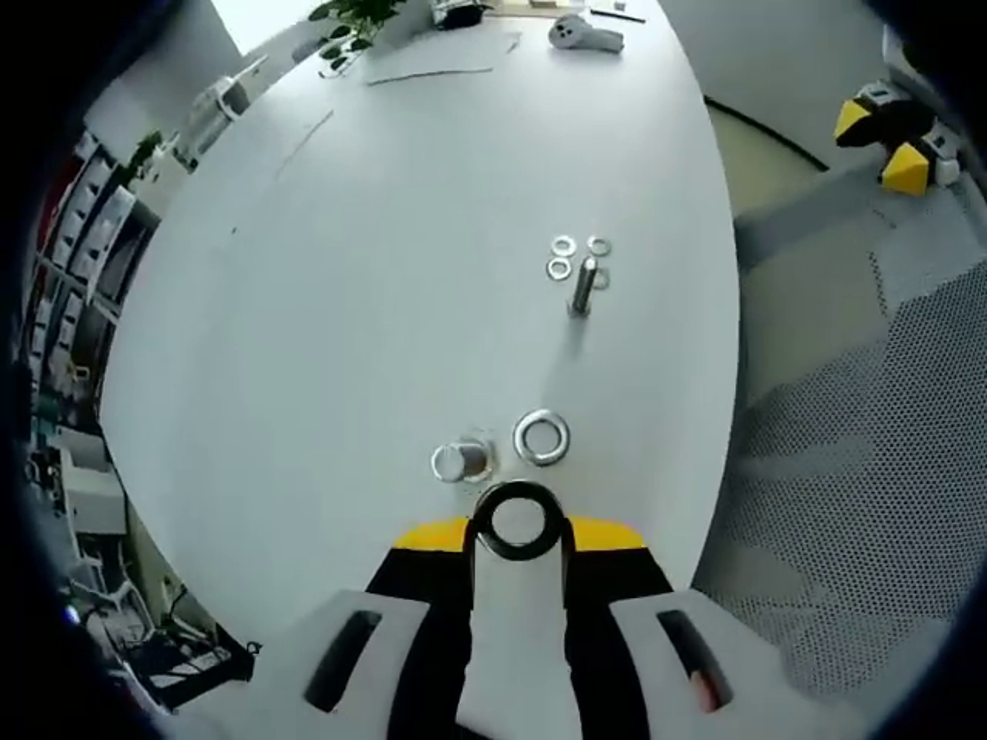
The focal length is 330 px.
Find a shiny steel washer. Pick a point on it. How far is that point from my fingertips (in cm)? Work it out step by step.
Where the fingertips would meet: pixel (506, 499), depth ≈ 12.4 cm
Shiny steel washer: pixel (535, 417), depth ≈ 21.1 cm
Forward = object depth − fingertip depth = 21.1 − 12.4 = 8.7 cm
Right of the fingertips ≈ 1.8 cm
Down from the fingertips ≈ -2.2 cm
Straight-line distance = √(forward² + right² + down²) = √(8.7² + 1.8² + (-2.2)²) = 9.2 cm
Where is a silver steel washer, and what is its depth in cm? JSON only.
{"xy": [560, 269], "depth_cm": 23.5}
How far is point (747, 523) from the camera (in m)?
0.183
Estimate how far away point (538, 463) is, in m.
0.204
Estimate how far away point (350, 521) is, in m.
0.202
